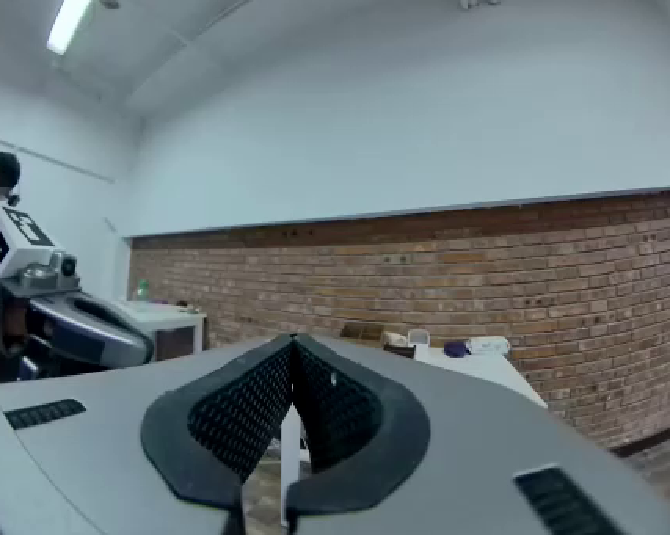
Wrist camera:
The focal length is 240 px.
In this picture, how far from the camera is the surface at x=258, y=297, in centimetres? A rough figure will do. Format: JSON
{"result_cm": 141}
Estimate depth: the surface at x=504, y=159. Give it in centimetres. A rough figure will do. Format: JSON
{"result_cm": 87}
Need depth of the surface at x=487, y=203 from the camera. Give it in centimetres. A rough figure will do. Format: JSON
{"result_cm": 91}
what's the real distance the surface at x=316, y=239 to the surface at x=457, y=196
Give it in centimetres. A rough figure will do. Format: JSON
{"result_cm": 73}
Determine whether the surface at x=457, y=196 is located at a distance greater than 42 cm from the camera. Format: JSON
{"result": true}
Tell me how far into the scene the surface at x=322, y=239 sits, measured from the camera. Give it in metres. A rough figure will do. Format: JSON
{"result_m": 1.28}
